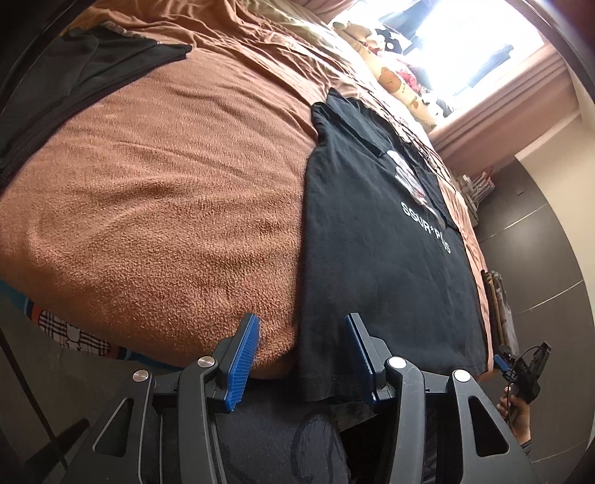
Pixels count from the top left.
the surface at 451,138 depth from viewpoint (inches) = 53.4
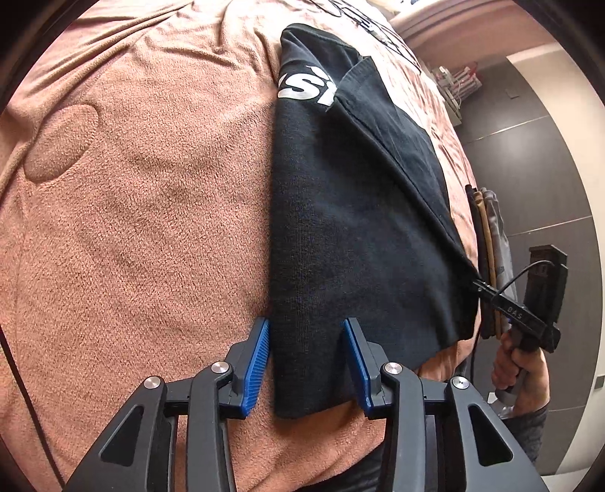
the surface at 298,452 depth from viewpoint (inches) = 4.0
